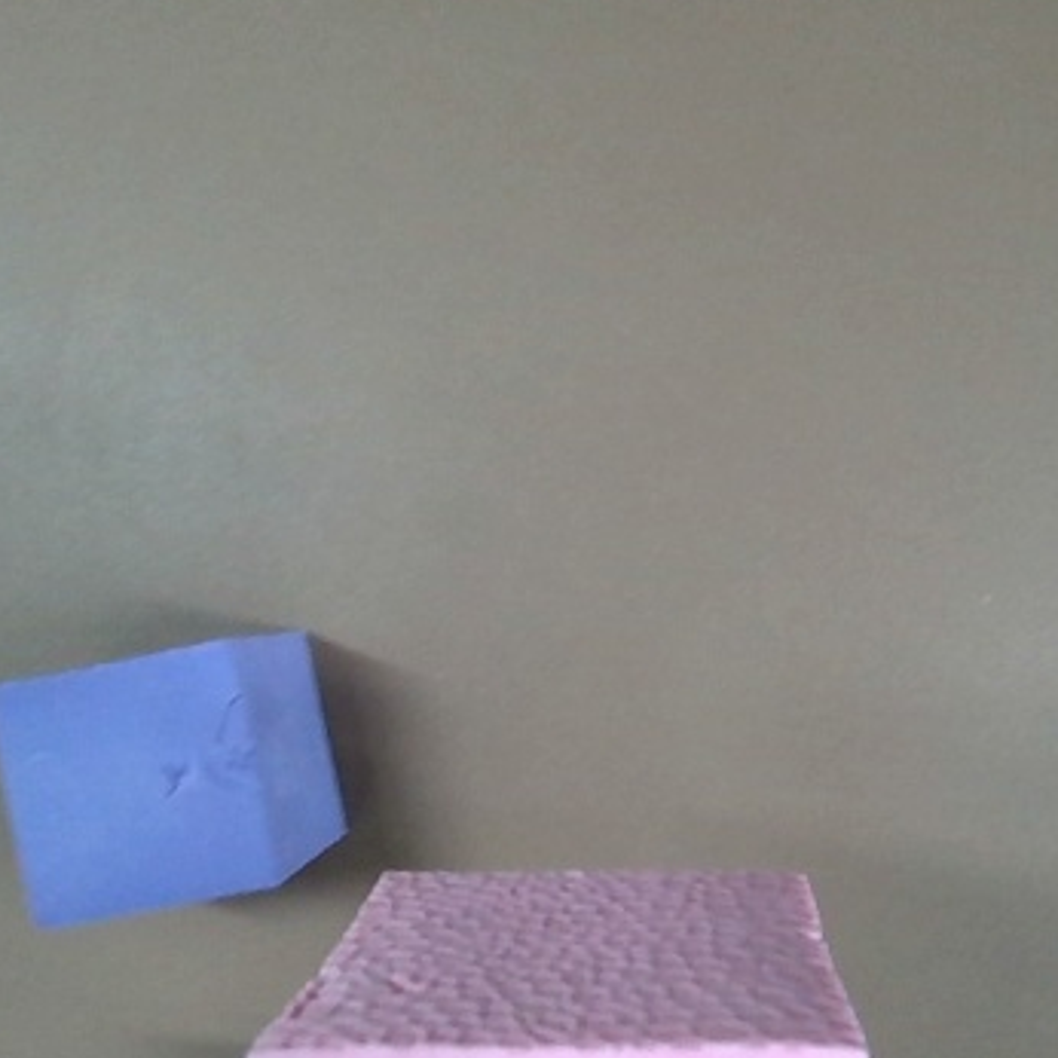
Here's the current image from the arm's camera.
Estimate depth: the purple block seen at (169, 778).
27.7 cm

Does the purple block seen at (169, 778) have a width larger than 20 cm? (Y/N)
N

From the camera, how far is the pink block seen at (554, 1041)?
11.2 cm

